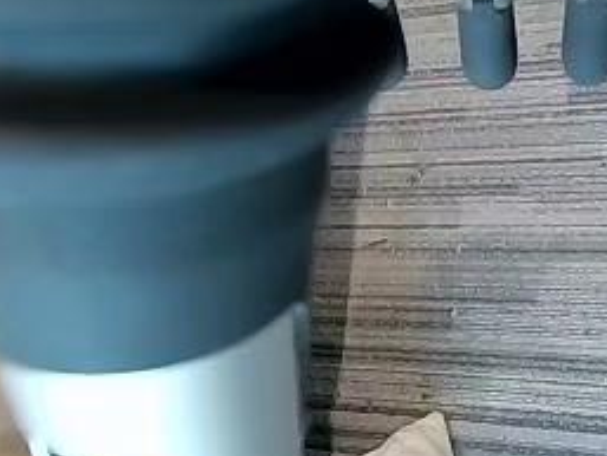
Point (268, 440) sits 7.4 cm from the camera.
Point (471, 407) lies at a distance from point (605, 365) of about 12.7 cm.
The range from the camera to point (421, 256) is 69.5 cm.
